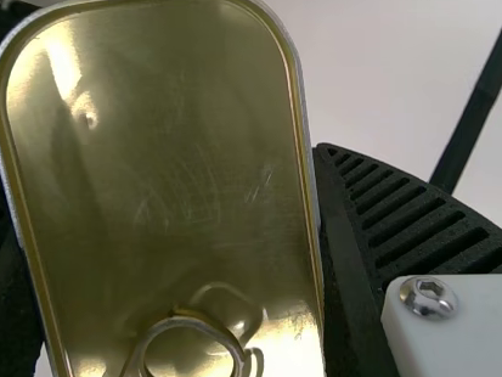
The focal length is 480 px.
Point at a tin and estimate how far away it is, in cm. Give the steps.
Pixel: (140, 112)
Opposite edges: (16, 229), (315, 194)
Span in pixels = √((315 - 16)² + (229 - 194)²) = 301 px
Real span ≈ 5.4 cm
Depth = focal length × real span / span in pixels = 480 × 5.4 / 301 = 8.6 cm
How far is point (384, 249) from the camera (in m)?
0.079
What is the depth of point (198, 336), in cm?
9.0
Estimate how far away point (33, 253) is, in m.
0.084
